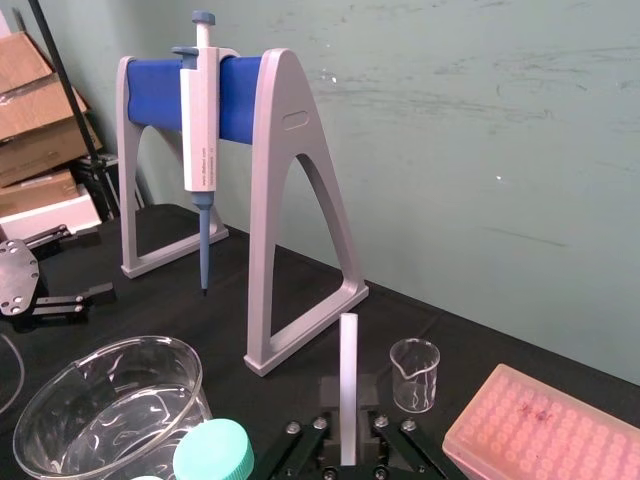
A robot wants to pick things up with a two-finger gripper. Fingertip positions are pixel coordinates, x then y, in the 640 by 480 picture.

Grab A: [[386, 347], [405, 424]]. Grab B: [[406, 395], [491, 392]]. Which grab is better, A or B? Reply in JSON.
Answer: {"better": "A", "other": "finger_hits_object"}

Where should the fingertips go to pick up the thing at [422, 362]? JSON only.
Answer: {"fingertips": [[377, 376], [451, 384]]}

